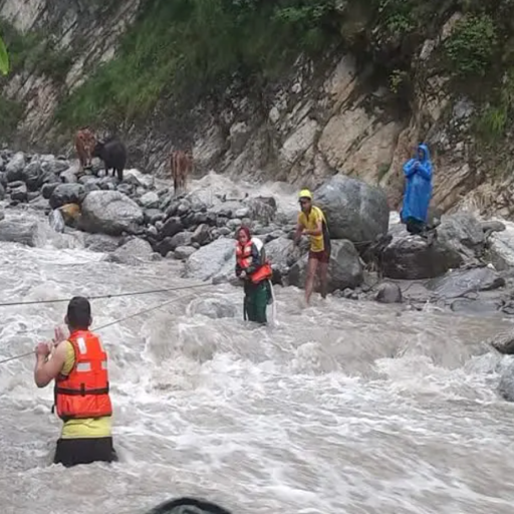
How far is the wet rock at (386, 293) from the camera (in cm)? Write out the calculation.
Opposite edges: (374, 296), (402, 296)
True size ≈ 37.5 cm
Size in pixels = 402 − 374 = 28 px
Focal length ≈ 870 px
Depth = focal length × true size ÷ size in pixels = 870 × 37.5 ÷ 28 = 1165.2 cm
